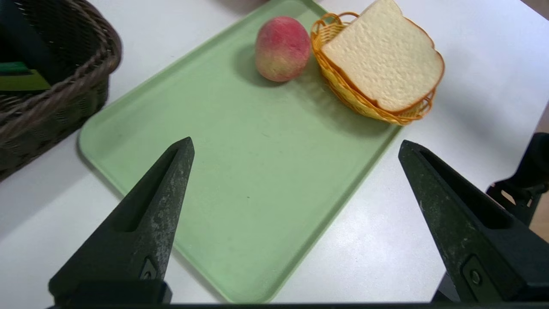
Can you tell if the surface at column 206, row 122 is closer to the camera than the surface at column 478, row 168? Return a boolean. Answer: True
How far away from the viewer does the surface at column 276, row 252 sit (inches)? No need to be exact. Answer: 12
What is the distance between the camera and the surface at column 159, row 49 (inches)? No need to be exact. Answer: 14
Estimate depth: the surface at column 254, row 105. (in inches) No need to be exact. Answer: 14
The surface at column 342, row 101 is how far from the camera (inches)? No need to be exact. Answer: 15
what's the real distance the surface at column 276, row 252 to the surface at column 206, row 122
(in inches) No need to be exact. Answer: 7
How much distance separates the camera from the surface at column 298, row 89 (inches)? No need to be exact. Answer: 15
